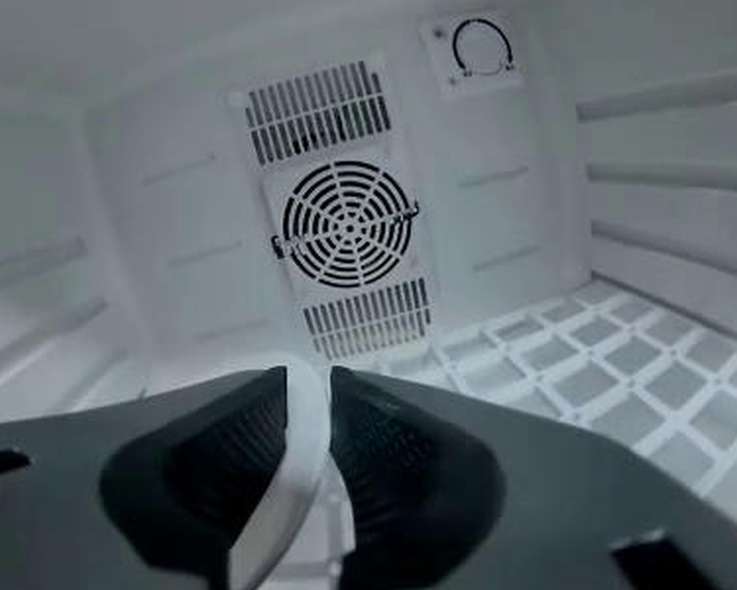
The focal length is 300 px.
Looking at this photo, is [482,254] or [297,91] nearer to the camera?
[297,91]

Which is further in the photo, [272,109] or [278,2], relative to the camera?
[272,109]

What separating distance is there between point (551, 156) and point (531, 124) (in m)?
0.027

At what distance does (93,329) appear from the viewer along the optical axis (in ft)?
0.475

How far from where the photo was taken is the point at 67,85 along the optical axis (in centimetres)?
8.9

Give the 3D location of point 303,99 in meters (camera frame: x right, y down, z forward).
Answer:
(-0.036, -0.117, 0.151)

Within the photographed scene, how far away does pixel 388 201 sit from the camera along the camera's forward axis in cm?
17.7

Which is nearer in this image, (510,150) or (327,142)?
(327,142)

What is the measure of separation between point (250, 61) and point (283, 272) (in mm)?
139

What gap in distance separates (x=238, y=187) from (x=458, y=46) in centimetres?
17.5

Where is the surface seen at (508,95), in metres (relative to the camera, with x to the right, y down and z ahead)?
(0.102, -0.129, 0.171)

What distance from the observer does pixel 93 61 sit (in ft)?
0.276

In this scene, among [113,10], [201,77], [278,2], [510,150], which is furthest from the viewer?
[510,150]

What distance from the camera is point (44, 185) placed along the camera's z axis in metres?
0.103

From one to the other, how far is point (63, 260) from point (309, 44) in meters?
0.206

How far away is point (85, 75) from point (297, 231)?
166 millimetres

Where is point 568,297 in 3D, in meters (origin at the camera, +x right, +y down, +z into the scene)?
(0.150, 0.008, 0.214)

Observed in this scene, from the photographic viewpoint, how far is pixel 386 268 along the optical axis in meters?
0.199

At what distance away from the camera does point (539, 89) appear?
0.169 m

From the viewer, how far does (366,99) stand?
0.158 m

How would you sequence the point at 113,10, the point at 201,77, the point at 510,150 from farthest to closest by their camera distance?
the point at 510,150
the point at 201,77
the point at 113,10

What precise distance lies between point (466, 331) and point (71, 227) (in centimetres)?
28.1

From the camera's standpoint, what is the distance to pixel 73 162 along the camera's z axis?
4.88 inches
